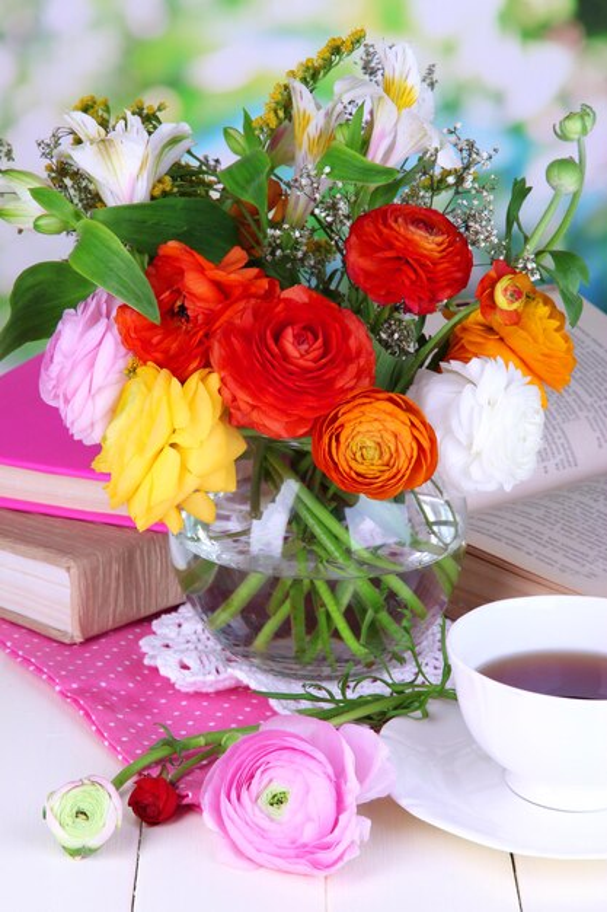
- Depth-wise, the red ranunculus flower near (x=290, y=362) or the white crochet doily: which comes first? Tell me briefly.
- The red ranunculus flower, I think.
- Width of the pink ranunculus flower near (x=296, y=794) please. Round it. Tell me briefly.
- Maybe 7 cm.
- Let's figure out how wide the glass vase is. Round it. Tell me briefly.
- Close to 13 cm.
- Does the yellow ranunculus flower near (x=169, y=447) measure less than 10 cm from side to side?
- yes
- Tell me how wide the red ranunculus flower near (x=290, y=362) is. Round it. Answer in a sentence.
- I'd say 6 cm.
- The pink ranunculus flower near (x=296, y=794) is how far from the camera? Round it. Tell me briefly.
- Depth: 90 cm.
